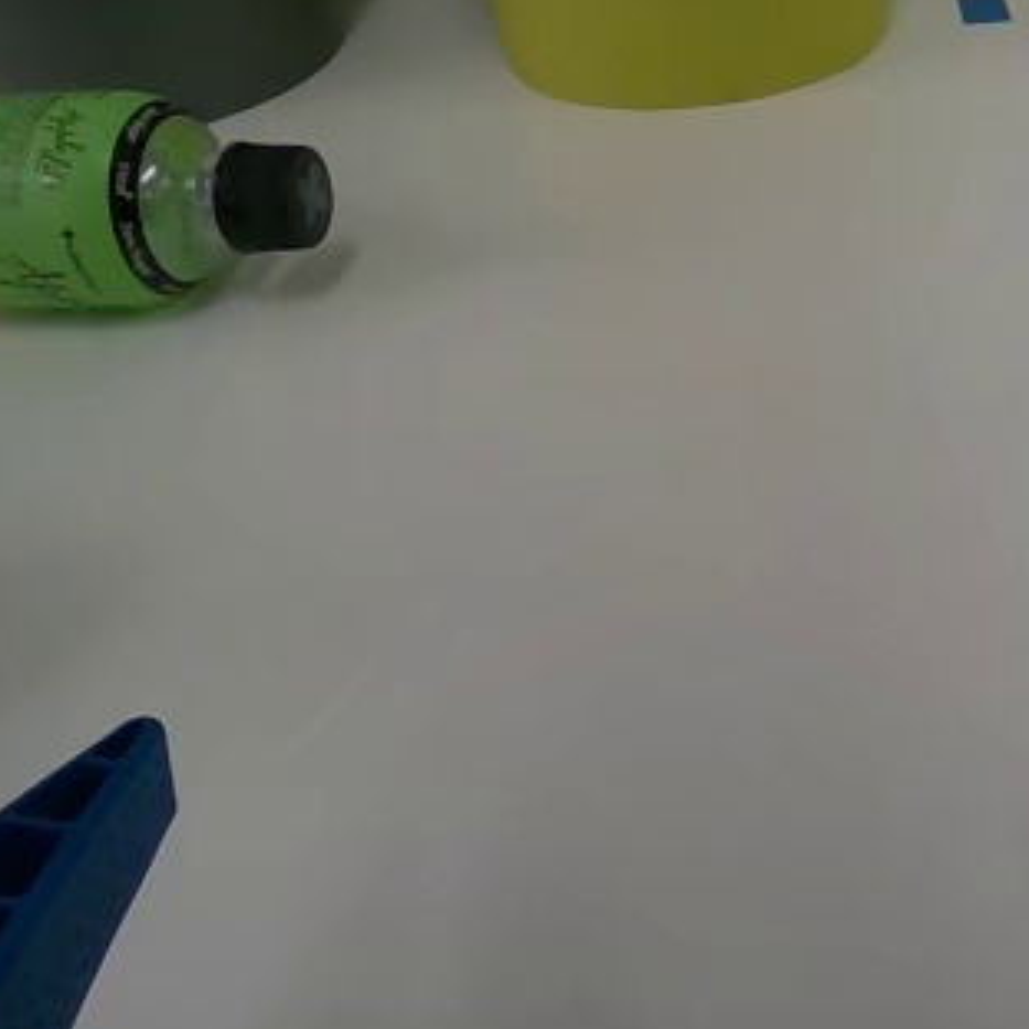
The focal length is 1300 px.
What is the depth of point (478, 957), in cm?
20.3
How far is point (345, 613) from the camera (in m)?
0.272
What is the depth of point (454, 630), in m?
0.265
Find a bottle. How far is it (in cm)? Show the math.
Position in the image: (28, 210)
Edge pixels: (99, 90), (99, 312)
Size in pixels = 312 - 90 = 222 px
Physical size ≈ 6.4 cm
Distance = focal length × physical size / size in pixels = 1300 × 6.4 / 222 = 37.5 cm
